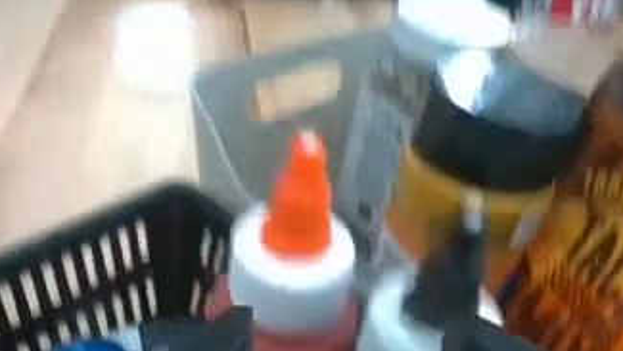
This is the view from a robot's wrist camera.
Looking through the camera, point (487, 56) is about 193 mm away.
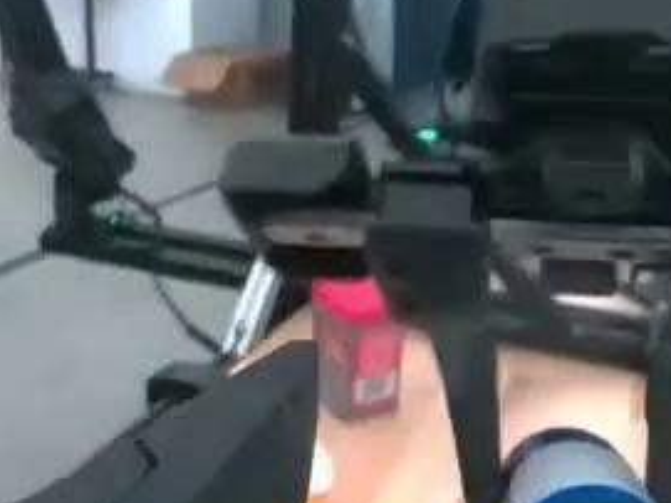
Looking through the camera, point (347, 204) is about 203 mm away.
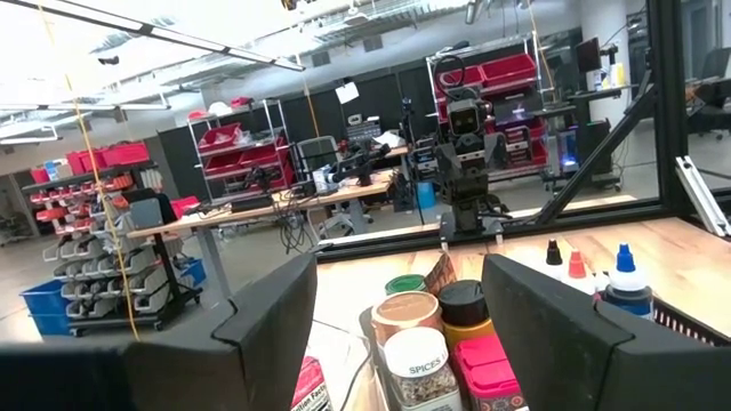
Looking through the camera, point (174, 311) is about 2916 mm away.
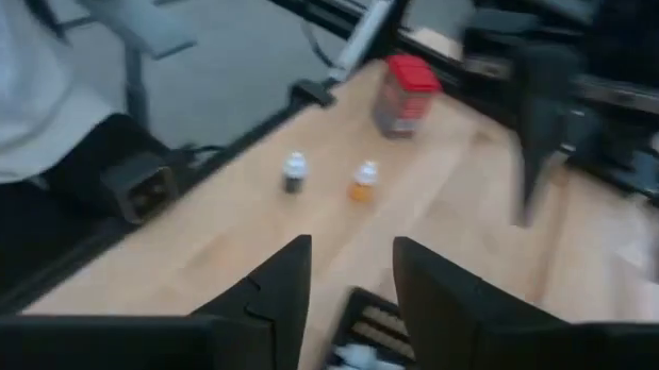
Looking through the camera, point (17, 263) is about 456 mm away.
